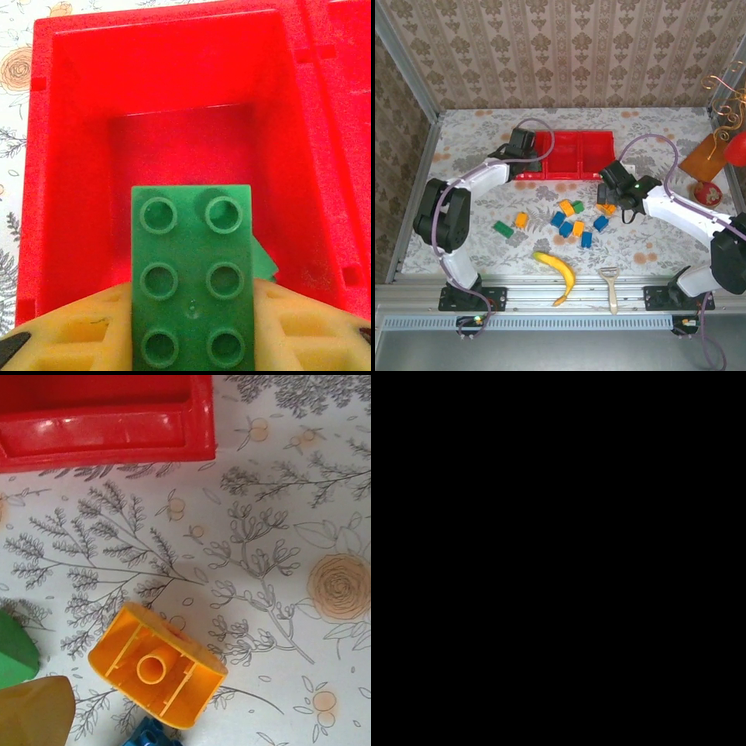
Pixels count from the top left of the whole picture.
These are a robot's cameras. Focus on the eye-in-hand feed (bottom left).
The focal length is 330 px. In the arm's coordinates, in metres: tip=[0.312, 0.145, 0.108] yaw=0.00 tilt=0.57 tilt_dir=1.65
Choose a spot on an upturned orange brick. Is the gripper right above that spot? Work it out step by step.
Upturned orange brick: pixel (155, 666)
Where the gripper would land: (232, 648)
Gap right in the picture ≈ -0.035 m
Gap up in the picture ≈ -0.004 m
Picture right, in the arm's axes = (cos(yaw), sin(yaw)) = (cos(0.00), sin(0.00)) = (1.000, 0.000)
Picture up, in the arm's axes = (-sin(yaw), cos(yaw)) = (0.000, 1.000)
Move = gap right × picture right + gap up × picture up = -0.035 × (1.000, 0.000) + (-0.004) × (0.000, 1.000) = (-0.035, -0.004) m
Goal = tip + move = (0.312, 0.145) + (-0.035, -0.004) = (0.277, 0.141) m
Length of the move = √((-0.035)² + (-0.004)²) = 0.035 m
Lined up (within 0.02 m)? 0.035 ≥ 0.02, so no
